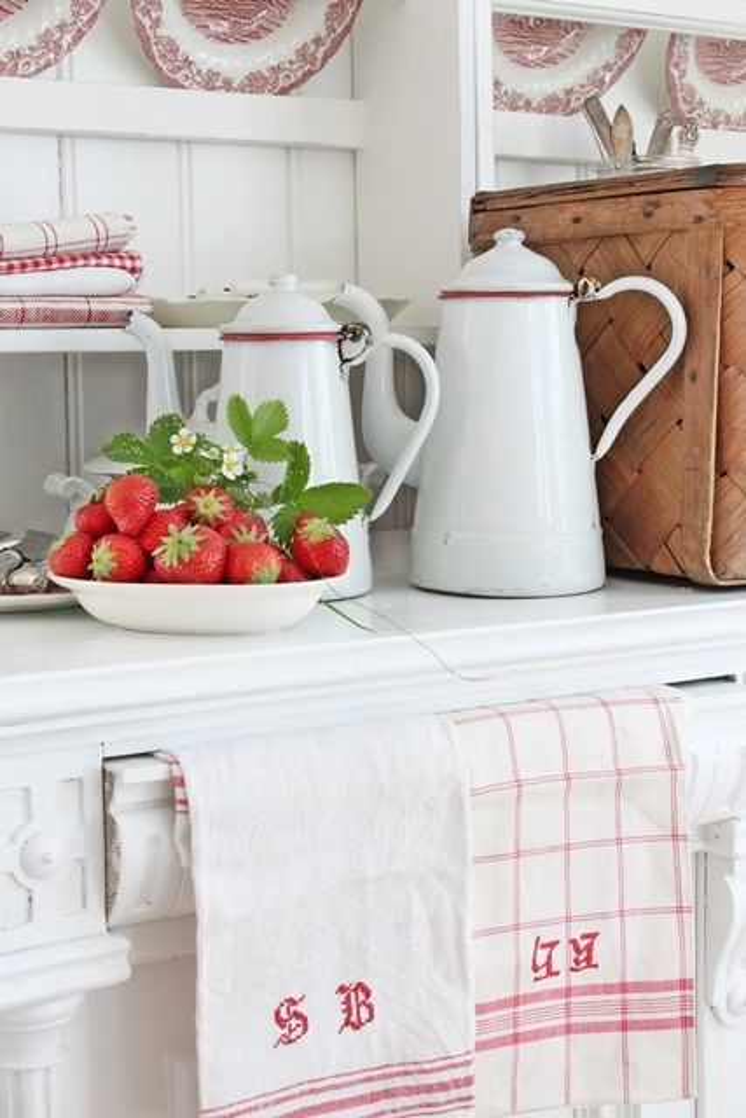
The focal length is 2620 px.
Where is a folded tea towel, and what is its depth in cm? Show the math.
Position in the image: (579, 902)
Edge pixels: (579, 699), (582, 1104)
Size in pixels = √((582 - 579)² + (1104 - 699)²) = 405 px
Actual size ≈ 28.7 cm
Distance = focal length · actual size / size in pixels = 2620 · 28.7 / 405 = 185.7 cm
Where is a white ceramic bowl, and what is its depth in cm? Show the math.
Position in the image: (196, 607)
Edge pixels: (56, 579), (311, 607)
Size in pixels = √((311 - 56)² + (607 - 579)²) = 257 px
Actual size ≈ 17.6 cm
Distance = focal length · actual size / size in pixels = 2620 · 17.6 / 257 = 179.4 cm
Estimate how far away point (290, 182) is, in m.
2.289
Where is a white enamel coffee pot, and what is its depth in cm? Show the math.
Position in the image: (518, 432)
Edge pixels: (497, 596), (542, 257)
Size in pixels = √((542 - 497)² + (596 - 257)²) = 342 px
Actual size ≈ 26.0 cm
Distance = focal length · actual size / size in pixels = 2620 · 26.0 / 342 = 199.2 cm
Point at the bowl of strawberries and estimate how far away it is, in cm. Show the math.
Position in the image: (207, 533)
Edge pixels: (49, 554), (364, 502)
Size in pixels = √((364 - 49)² + (554 - 502)²) = 319 px
Actual size ≈ 21.9 cm
Distance = focal length · actual size / size in pixels = 2620 · 21.9 / 319 = 179.9 cm
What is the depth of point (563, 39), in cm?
225.8
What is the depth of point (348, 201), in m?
2.325
